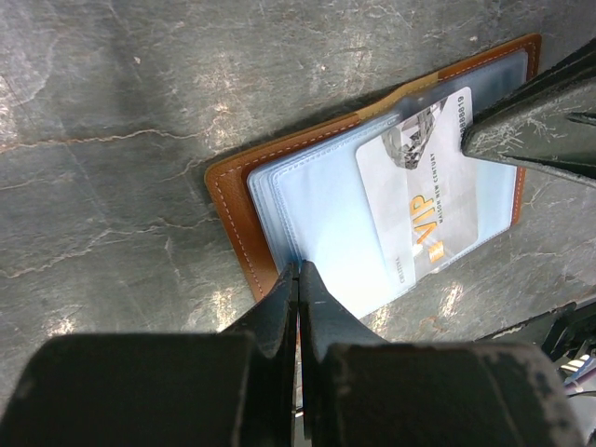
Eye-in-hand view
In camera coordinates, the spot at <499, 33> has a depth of 15 centimeters.
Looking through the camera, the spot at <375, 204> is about 15 centimeters away.
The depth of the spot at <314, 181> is 13 centimeters.
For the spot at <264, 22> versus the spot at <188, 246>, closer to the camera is the spot at <264, 22>.
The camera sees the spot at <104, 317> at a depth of 13 centimeters.
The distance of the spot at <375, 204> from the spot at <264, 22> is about 8 centimeters.
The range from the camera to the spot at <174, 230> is 13 centimeters.
